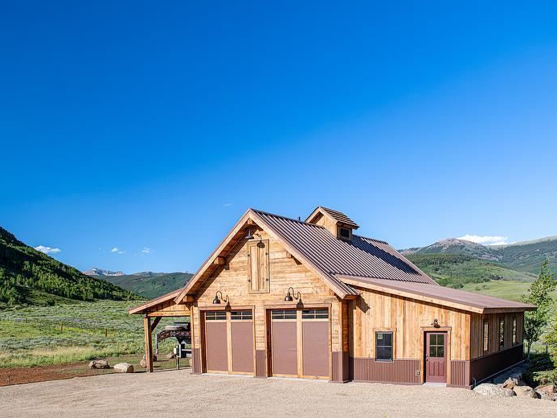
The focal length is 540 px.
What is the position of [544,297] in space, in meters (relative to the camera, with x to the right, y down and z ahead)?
(14.08, 4.67, 28.73)

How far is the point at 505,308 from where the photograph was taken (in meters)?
20.5

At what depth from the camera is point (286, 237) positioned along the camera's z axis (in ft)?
71.6

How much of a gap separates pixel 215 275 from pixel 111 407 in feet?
25.1

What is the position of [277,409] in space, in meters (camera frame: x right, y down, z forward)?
(-0.02, 6.09, 16.45)

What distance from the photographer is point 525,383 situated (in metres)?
20.6

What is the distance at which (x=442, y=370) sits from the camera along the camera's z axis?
19198 millimetres

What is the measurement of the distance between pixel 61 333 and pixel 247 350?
25343mm

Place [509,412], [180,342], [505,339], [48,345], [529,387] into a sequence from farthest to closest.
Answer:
[48,345], [180,342], [505,339], [529,387], [509,412]

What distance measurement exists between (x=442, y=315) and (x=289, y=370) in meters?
6.60

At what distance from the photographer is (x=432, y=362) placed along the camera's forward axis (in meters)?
19.4

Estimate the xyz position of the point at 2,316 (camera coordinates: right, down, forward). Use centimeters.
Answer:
(-2706, 1052, 5300)

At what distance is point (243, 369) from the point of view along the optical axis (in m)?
23.1

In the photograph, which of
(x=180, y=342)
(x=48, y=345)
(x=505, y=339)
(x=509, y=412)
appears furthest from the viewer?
(x=48, y=345)

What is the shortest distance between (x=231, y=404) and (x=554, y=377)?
11423 mm

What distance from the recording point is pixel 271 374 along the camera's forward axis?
22.2 metres

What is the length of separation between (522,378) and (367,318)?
6.87 m

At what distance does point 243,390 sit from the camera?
1981cm

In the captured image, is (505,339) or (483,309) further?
(505,339)

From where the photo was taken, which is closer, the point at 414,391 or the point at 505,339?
the point at 414,391

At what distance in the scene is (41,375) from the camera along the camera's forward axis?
981 inches

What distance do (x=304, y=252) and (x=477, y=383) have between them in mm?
7837

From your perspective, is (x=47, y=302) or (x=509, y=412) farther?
(x=47, y=302)
